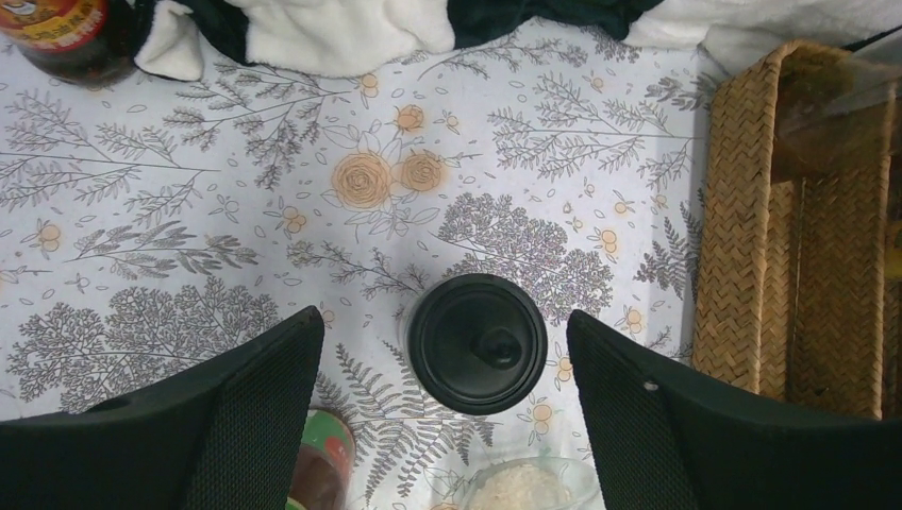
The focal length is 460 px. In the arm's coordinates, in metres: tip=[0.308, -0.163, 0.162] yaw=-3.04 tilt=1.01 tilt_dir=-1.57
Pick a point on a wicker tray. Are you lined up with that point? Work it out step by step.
Wicker tray: at (797, 340)
Spot straight below the gripper: (430, 317)
Error right in the picture ~ 0.283 m
Error up in the picture ~ -0.018 m
Picture right, in the arm's axes = (cos(yaw), sin(yaw)) = (cos(-3.04), sin(-3.04)) = (-0.995, -0.101)
Picture up, in the arm's axes = (-sin(yaw), cos(yaw)) = (0.101, -0.995)
Move = error right * picture right + error up * picture up = 0.283 * (-0.995, -0.101) + (-0.018) * (0.101, -0.995) = (-0.283, -0.011) m
Goal = tip + move = (0.308, -0.163) + (-0.283, -0.011) = (0.025, -0.174) m
Length of the move = sqrt((-0.283)**2 + (-0.011)**2) = 0.283 m
Lined up (within 0.02 m)? 0.283 >= 0.02, so no
